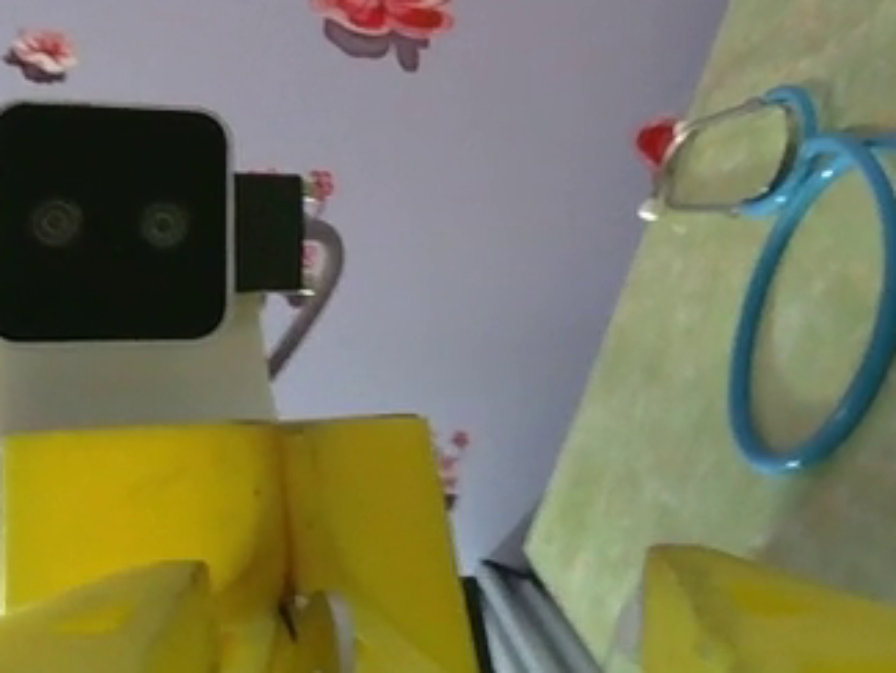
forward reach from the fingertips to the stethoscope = 38.0 cm.
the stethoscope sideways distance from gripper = Right: 18.6 cm.
